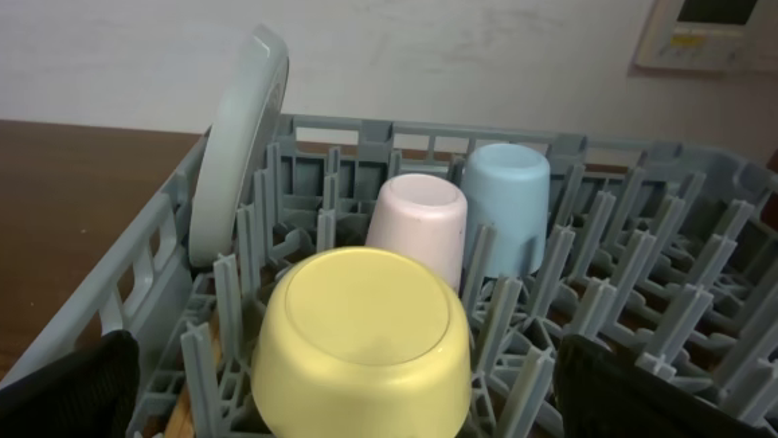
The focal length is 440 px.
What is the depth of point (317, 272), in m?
0.226
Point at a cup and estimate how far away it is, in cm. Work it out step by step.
Location: (421, 207)
Endpoints: (374, 213), (463, 238)
Apparent size = √((463 - 374)² + (238 - 213)²) = 92 px
True size ≈ 6.0 cm
Depth = focal length × true size / apparent size = 440 × 6.0 / 92 = 28.7 cm
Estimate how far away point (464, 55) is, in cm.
56.3
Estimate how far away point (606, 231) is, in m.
0.411
